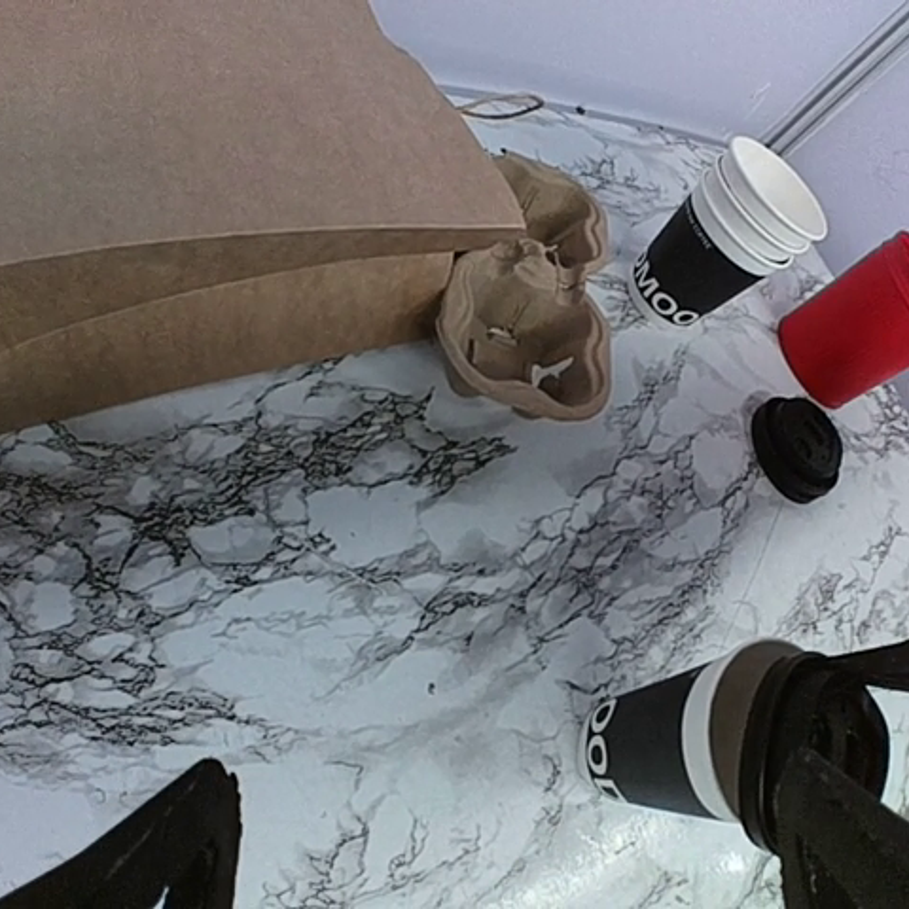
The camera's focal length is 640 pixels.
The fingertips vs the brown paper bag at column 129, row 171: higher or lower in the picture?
In the picture, the fingertips appear lower than the brown paper bag at column 129, row 171.
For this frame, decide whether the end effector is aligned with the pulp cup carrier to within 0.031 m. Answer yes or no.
yes
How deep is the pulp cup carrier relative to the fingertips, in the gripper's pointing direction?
0.325 m.
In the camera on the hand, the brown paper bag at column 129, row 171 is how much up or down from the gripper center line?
Around 0.106 m up, I think.
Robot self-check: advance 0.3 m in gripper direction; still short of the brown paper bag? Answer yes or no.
no
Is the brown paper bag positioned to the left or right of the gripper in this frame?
Left!
